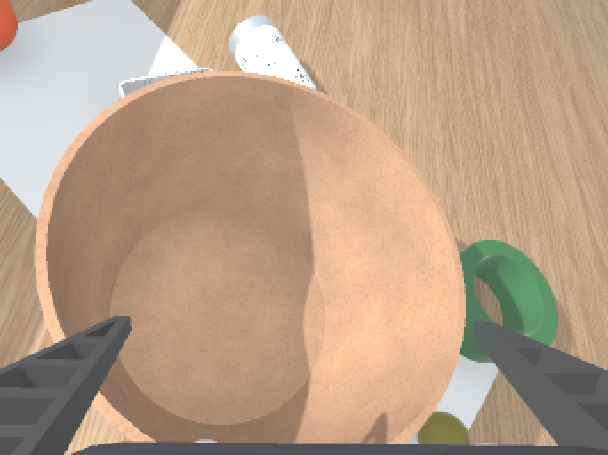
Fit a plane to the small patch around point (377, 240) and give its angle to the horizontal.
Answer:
around 84 deg
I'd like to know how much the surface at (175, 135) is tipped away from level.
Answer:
around 86 deg
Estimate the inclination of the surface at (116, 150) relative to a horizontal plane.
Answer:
around 88 deg
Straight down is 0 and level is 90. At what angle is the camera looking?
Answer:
around 35 deg
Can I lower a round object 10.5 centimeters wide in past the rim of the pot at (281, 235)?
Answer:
yes
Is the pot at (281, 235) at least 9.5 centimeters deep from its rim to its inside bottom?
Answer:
yes
